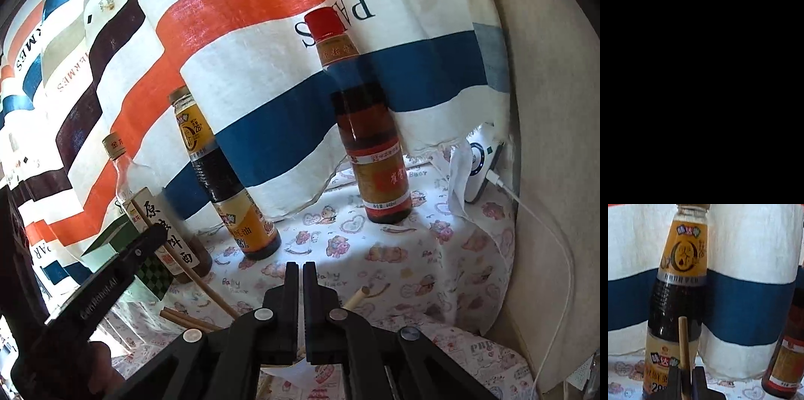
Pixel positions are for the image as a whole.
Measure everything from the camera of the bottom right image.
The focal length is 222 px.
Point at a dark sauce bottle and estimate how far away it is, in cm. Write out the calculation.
Location: (679, 305)
Edges: (651, 298), (704, 305)
Span in pixels = sqrt((704 - 651)^2 + (305 - 298)^2) = 53 px
Real span ≈ 5.6 cm
Depth = focal length * real span / span in pixels = 222 * 5.6 / 53 = 23.5 cm
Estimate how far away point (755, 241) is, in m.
0.176
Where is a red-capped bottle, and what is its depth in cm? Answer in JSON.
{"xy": [803, 320], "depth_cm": 26.9}
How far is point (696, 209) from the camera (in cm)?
19.3
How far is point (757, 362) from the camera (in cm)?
22.5
